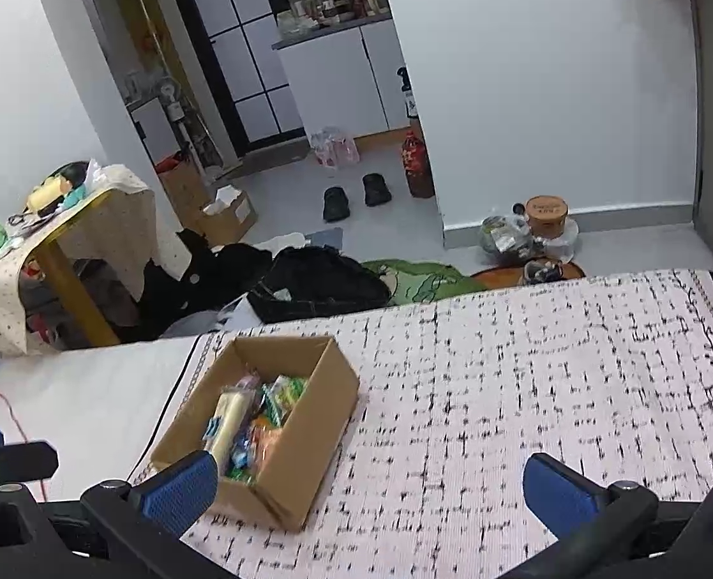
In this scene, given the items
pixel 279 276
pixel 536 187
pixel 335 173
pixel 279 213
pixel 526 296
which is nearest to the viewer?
pixel 526 296

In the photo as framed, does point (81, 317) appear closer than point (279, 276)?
Yes

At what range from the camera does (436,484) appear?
445mm

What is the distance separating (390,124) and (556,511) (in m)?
2.744

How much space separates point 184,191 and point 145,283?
77.0cm

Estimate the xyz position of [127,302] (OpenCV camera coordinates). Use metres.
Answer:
(-0.827, 0.031, 1.588)

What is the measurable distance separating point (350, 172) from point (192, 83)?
5.161ft

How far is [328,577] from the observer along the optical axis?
1.274ft

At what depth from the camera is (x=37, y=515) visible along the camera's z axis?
0.213 feet

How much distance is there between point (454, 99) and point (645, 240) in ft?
2.598

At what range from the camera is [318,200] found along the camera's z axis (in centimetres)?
232.2

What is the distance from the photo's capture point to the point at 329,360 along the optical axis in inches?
20.26

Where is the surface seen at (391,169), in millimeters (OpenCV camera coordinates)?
(173, -607, 2351)

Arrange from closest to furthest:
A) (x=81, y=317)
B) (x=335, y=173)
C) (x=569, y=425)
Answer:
(x=569, y=425)
(x=81, y=317)
(x=335, y=173)

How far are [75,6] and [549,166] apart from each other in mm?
1903

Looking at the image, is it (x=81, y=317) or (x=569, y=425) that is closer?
(x=569, y=425)

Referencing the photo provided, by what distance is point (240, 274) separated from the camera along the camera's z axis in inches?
66.34

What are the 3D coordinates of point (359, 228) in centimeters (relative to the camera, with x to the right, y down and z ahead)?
(1.3, -25.1, 195.9)

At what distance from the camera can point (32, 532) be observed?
59 millimetres

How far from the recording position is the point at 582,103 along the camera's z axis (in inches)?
50.27

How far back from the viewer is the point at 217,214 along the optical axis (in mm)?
2088

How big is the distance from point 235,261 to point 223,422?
128.7 centimetres

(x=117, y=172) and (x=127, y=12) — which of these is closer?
(x=117, y=172)
